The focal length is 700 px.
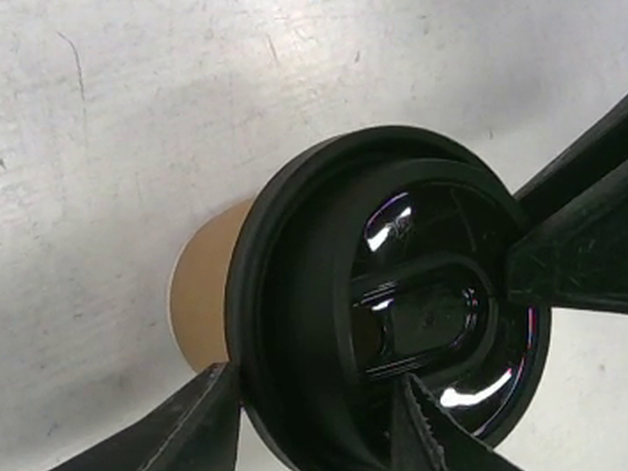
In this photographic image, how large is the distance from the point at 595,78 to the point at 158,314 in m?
0.240

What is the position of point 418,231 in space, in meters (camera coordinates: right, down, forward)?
(0.023, -0.001, 0.152)

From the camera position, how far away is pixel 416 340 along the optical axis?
152 mm

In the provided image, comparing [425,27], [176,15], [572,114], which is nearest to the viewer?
[176,15]

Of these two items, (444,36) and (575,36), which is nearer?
(444,36)

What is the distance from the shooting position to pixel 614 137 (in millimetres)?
180

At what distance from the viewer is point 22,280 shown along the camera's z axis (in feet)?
0.681

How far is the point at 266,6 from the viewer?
25.3 centimetres

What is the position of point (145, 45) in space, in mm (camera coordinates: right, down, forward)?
(-54, -60, 231)

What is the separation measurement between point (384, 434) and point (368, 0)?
18.4 centimetres

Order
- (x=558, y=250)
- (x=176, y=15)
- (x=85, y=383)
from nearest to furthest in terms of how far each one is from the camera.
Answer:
(x=558, y=250), (x=85, y=383), (x=176, y=15)

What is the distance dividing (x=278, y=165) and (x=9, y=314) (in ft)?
0.335

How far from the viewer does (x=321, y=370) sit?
0.453ft

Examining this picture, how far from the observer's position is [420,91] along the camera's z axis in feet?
0.936

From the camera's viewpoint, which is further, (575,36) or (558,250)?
(575,36)

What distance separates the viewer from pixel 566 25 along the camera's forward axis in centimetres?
33.0

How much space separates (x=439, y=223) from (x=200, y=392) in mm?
65

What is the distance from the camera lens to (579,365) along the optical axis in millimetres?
327

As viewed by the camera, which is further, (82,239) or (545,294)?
(82,239)

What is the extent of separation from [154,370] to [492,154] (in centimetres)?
17.1

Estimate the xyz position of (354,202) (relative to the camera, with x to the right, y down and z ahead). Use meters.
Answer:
(0.008, -0.006, 0.142)

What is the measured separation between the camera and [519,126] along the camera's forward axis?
31.3cm

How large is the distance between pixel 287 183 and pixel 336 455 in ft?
0.196
